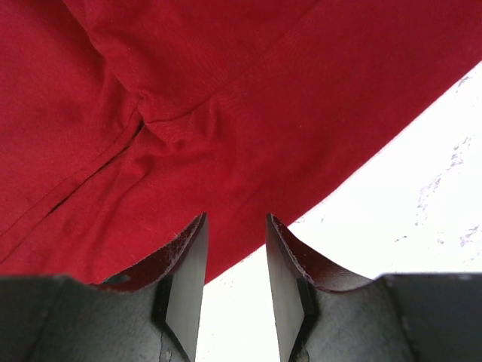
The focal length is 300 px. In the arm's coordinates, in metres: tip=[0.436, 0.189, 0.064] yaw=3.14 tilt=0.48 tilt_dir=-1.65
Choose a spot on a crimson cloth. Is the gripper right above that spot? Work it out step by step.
Crimson cloth: pixel (153, 115)
Going straight down, the gripper lands at: (233, 193)
Gap right in the image ≈ -0.039 m
Gap up in the image ≈ 0.051 m
Image right, in the arm's axes = (cos(yaw), sin(yaw)) = (cos(3.14), sin(3.14)) = (-1.000, 0.002)
Image up, in the arm's axes = (-sin(yaw), cos(yaw)) = (-0.002, -1.000)
Move = gap right × image right + gap up × image up = -0.039 × (-1.000, 0.002) + 0.051 × (-0.002, -1.000) = (0.039, -0.051) m
Target = tip + move = (0.436, 0.189) + (0.039, -0.051) = (0.475, 0.138) m
Length of the move = √(0.039² + (-0.051)²) = 0.064 m
Lined up (within 0.02 m)? 0.064 ≥ 0.02, so no
